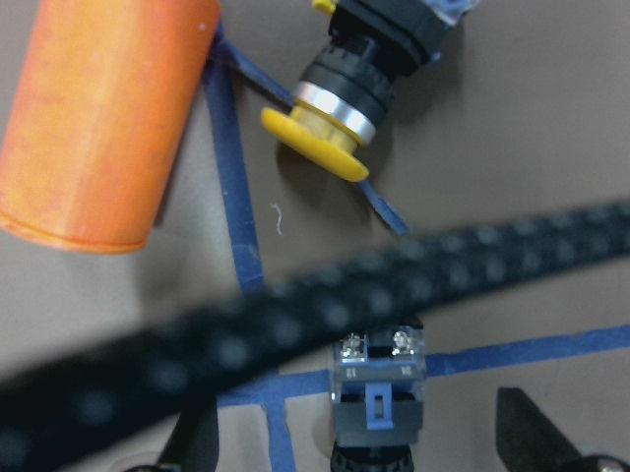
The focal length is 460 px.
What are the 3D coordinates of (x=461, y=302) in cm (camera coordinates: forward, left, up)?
(17.7, -5.5, -2.5)

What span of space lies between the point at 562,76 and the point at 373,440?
143 millimetres

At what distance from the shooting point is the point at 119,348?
0.540 ft

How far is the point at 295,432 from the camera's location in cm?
18.4

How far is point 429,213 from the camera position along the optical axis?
0.559 ft

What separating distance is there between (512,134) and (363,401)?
0.355 ft

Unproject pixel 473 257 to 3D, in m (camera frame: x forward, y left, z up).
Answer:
(0.172, -0.059, -0.007)

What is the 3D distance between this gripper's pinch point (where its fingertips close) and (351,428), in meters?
0.015

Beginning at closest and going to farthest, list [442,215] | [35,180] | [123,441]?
[35,180]
[123,441]
[442,215]

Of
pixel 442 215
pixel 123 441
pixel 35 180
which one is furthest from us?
pixel 442 215

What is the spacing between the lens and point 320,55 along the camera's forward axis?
0.444 feet

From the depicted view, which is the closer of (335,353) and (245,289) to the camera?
(335,353)

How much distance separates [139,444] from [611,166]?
0.211m

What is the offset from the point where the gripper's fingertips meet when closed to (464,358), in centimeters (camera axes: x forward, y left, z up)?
(2.1, -4.6, 0.9)

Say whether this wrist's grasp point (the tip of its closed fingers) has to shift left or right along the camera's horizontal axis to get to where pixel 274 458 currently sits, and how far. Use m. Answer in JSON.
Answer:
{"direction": "left", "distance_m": 0.030}

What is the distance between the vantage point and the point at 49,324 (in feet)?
0.566

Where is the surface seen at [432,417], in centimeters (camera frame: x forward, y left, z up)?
(18.5, -4.7, -7.3)

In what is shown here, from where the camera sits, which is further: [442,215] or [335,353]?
[442,215]

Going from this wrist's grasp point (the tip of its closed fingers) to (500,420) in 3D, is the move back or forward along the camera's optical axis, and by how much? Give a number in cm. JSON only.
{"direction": "back", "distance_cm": 1.8}

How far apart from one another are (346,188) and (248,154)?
3.7 centimetres

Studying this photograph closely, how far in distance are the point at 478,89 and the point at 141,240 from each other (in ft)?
0.414

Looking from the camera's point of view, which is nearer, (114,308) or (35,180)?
(35,180)

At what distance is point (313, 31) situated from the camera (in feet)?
0.517

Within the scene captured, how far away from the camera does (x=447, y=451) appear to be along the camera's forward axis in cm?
18.9

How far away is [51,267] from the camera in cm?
16.8

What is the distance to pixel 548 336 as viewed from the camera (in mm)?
181
